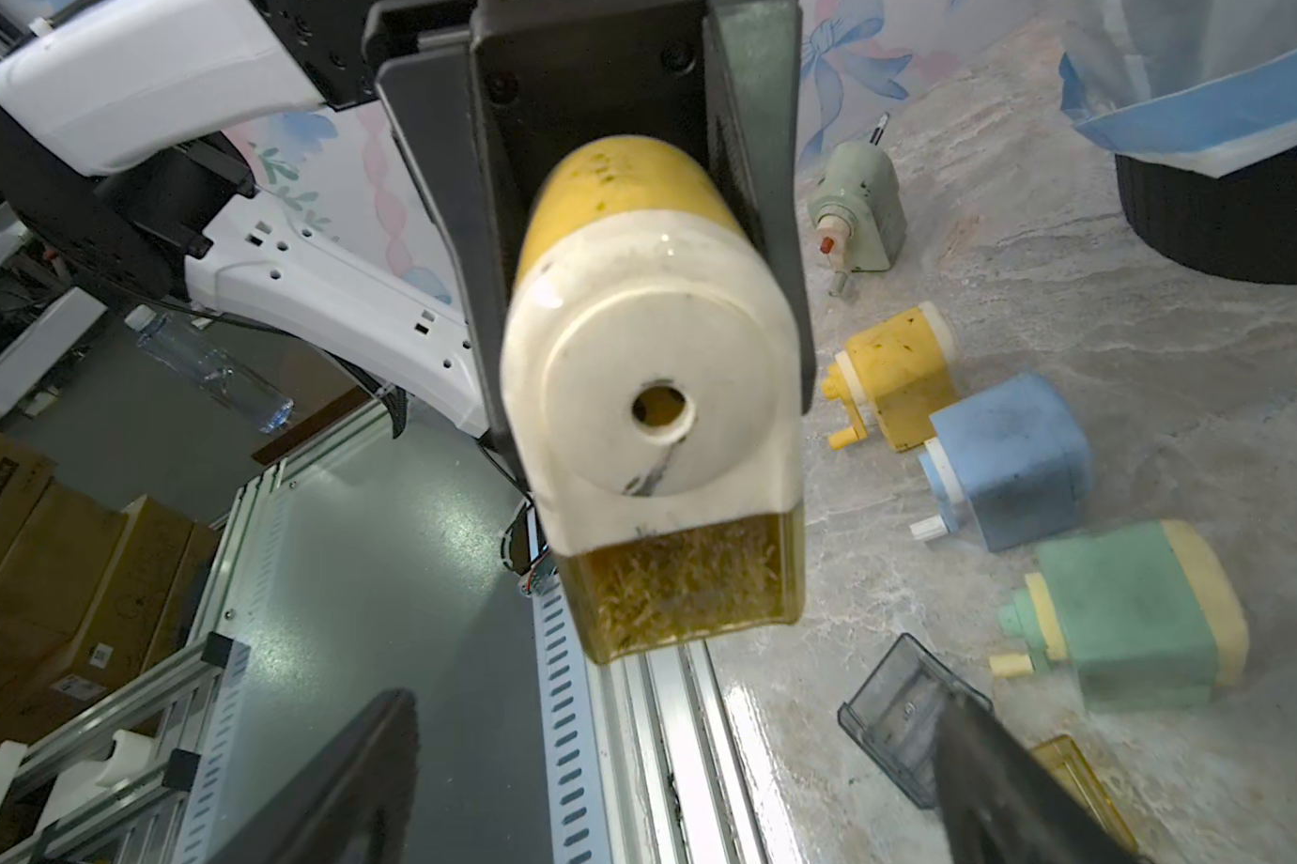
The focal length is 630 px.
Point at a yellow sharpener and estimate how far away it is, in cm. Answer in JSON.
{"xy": [652, 333], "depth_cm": 8.7}
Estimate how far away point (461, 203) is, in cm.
11.7
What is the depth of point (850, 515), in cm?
42.9
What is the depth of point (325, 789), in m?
0.07
